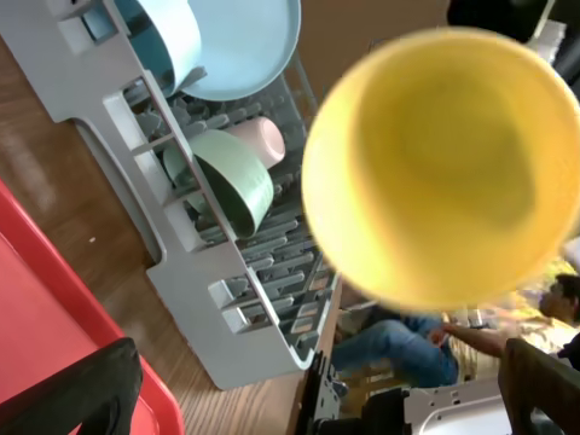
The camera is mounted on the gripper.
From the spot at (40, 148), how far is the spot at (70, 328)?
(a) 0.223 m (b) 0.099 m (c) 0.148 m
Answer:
(c)
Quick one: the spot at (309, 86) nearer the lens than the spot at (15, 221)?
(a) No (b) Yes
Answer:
(a)
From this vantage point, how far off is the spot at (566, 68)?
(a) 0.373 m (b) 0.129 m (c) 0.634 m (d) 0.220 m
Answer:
(d)
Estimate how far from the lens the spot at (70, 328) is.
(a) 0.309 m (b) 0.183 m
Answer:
(a)
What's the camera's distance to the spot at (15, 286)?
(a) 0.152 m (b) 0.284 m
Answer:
(b)
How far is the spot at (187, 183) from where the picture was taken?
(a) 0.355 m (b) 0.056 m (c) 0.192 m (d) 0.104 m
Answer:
(a)
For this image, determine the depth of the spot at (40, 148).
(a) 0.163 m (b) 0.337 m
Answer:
(b)
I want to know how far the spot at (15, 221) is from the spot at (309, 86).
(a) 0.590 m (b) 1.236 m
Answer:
(a)
